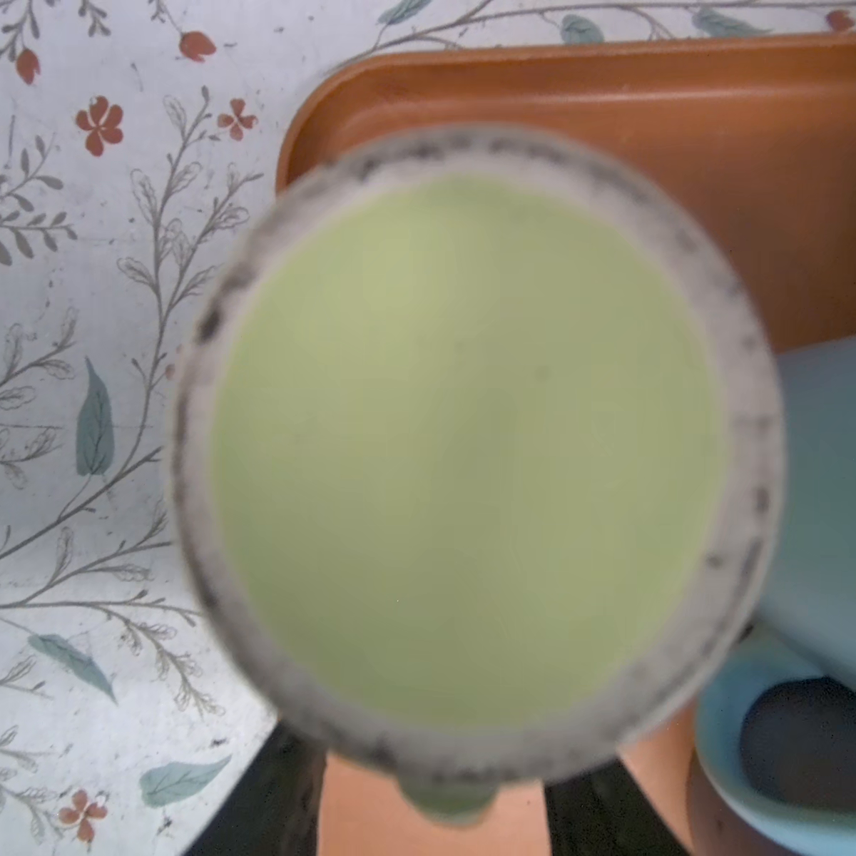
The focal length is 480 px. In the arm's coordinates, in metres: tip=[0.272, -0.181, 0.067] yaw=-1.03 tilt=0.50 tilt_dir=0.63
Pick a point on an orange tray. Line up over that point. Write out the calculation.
Orange tray: pixel (790, 135)
Where the gripper would land: (436, 611)
Offset right in the picture ≈ 0.106 m
Offset up in the picture ≈ 0.134 m
Picture right, in the arm's axes = (cos(yaw), sin(yaw)) = (cos(-1.03), sin(-1.03)) = (0.515, -0.857)
Picture up, in the arm's axes = (-sin(yaw), cos(yaw)) = (0.857, 0.515)
Move = offset right × picture right + offset up × picture up = 0.106 × (0.515, -0.857) + 0.134 × (0.857, 0.515) = (0.169, -0.022) m
Goal = tip + move = (0.272, -0.181) + (0.169, -0.022) = (0.441, -0.203) m
Length of the move = √(0.169² + (-0.022)²) = 0.170 m
Lined up before the move (within 0.02 m)? 0.170 ≥ 0.02, so no
